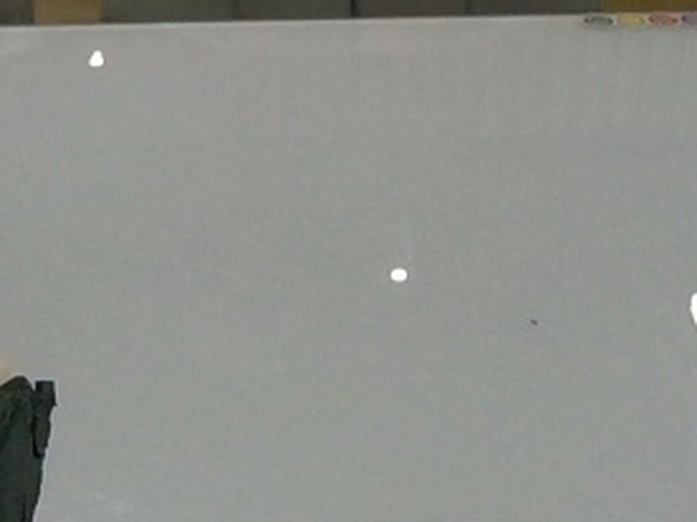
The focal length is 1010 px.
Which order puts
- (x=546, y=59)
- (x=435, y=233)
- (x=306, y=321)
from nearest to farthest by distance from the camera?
1. (x=306, y=321)
2. (x=435, y=233)
3. (x=546, y=59)

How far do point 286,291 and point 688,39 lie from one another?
0.472 m

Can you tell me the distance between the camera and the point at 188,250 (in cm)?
59.2

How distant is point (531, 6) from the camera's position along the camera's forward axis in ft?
3.086

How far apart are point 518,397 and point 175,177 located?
0.945 feet

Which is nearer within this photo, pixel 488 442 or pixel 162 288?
pixel 488 442

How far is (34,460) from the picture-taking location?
0.331 feet

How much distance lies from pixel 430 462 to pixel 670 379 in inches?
5.16

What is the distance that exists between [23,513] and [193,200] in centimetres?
54.9

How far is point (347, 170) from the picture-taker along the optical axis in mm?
666

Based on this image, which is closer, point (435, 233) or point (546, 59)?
point (435, 233)

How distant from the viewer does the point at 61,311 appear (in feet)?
1.785

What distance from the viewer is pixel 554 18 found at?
2.868ft

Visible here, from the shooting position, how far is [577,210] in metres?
0.622

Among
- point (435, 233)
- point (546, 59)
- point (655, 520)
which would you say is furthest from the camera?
point (546, 59)

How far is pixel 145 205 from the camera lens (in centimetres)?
63.3

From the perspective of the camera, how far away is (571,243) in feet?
1.947

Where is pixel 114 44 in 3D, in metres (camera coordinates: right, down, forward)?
(-0.201, -0.187, 0.850)

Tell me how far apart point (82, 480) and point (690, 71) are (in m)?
0.573

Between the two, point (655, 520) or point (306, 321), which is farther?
point (306, 321)

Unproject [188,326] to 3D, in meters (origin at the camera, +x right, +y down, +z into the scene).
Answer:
(-0.084, 0.034, 0.534)

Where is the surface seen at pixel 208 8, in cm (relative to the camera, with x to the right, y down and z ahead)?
(-13.6, -24.7, 96.2)

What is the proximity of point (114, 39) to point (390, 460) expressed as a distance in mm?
535
